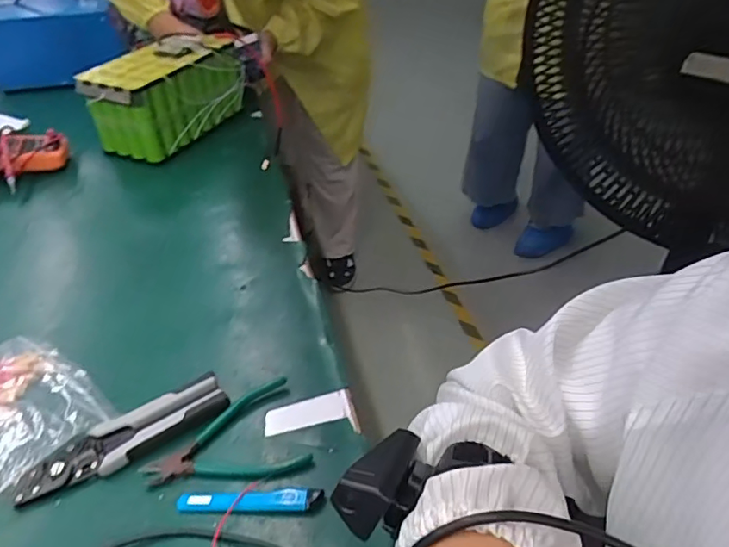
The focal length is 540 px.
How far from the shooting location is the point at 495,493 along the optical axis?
263 millimetres

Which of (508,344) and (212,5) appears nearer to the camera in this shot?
(508,344)

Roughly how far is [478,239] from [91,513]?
5.433ft

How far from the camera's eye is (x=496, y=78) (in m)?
1.61

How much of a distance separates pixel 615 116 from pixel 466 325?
104.5 centimetres

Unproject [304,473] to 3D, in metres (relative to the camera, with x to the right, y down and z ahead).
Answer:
(-0.054, 0.182, 0.490)

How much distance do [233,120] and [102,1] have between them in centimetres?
43.0

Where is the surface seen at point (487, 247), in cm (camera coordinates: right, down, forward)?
(43.3, -9.1, 190.2)

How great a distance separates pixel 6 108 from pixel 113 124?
405 millimetres

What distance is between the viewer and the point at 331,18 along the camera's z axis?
125.9 cm

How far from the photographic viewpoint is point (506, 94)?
1.64 m

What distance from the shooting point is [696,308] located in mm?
270

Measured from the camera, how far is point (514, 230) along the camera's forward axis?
200.1 centimetres

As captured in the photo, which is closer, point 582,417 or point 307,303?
point 582,417

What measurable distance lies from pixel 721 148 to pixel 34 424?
769 mm

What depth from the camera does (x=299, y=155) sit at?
157.3 centimetres

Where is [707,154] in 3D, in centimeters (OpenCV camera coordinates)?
(38.8, -13.4, 61.0)

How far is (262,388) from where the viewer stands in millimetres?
544

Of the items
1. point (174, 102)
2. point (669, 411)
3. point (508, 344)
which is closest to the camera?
point (669, 411)

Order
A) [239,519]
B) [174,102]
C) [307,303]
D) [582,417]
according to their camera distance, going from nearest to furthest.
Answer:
1. [582,417]
2. [239,519]
3. [307,303]
4. [174,102]

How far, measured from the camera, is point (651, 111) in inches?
23.11

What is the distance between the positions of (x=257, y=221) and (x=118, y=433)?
1.229 ft

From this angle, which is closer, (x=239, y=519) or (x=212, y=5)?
(x=239, y=519)
